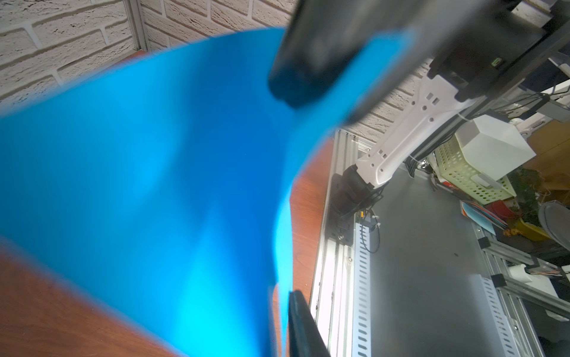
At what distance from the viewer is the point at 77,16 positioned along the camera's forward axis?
495 mm

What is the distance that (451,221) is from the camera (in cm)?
64.9

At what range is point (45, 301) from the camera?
0.288m

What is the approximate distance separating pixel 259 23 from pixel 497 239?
981 millimetres

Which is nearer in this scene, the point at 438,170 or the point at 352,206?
the point at 352,206

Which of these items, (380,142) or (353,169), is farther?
(353,169)

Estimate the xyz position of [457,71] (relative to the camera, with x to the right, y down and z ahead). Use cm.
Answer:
(23.0, -13.7, 26.0)

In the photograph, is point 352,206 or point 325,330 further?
point 352,206

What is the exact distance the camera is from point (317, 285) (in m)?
0.417

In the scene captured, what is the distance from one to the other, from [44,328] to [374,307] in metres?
0.553

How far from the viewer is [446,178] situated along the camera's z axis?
2.218ft

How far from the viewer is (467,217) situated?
2.242 feet

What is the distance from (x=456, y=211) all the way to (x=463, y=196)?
0.232 ft

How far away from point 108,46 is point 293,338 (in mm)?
844

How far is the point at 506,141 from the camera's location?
0.596 meters

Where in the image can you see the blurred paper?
(155, 185)

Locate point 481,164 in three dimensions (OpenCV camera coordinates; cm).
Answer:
(64.5, -6.1, 64.1)

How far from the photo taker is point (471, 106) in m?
0.273
